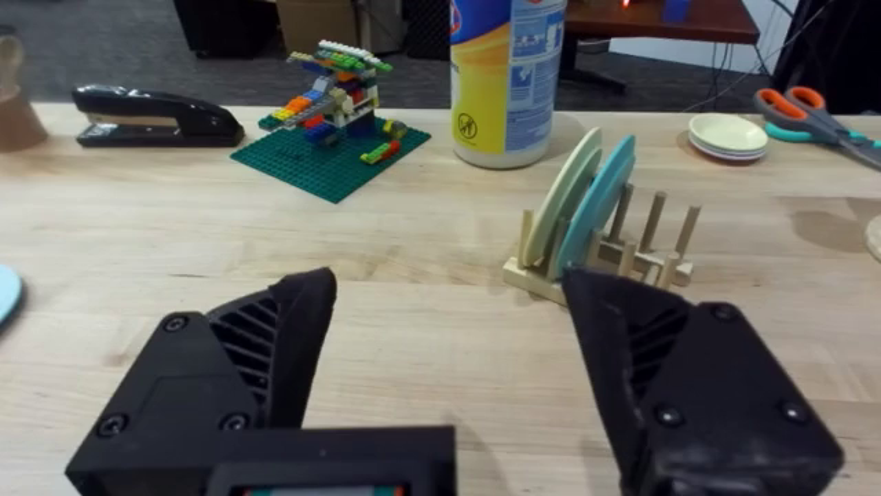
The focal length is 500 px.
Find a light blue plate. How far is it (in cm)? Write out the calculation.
Position in the image: (600, 199)
Edge pixels: (558, 273), (634, 142)
Size in pixels = sqrt((634 - 558)^2 + (273 - 142)^2) = 151 px
Real size ≈ 10.3 cm
Distance from the camera = focal length * real size / size in pixels = 500 * 10.3 / 151 = 34.1 cm
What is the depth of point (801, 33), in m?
2.028
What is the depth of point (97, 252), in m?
0.438
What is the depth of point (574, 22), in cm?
126.1
